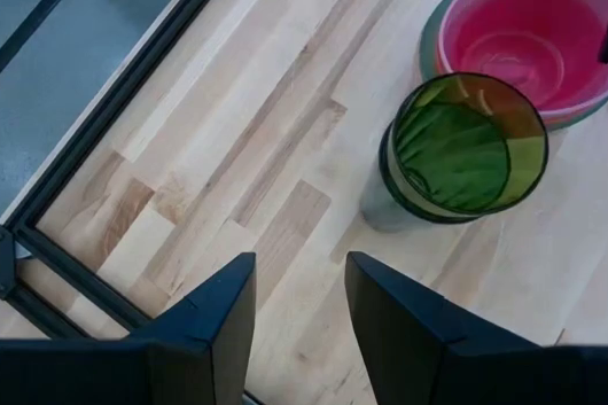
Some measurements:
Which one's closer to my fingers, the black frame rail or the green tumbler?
the green tumbler
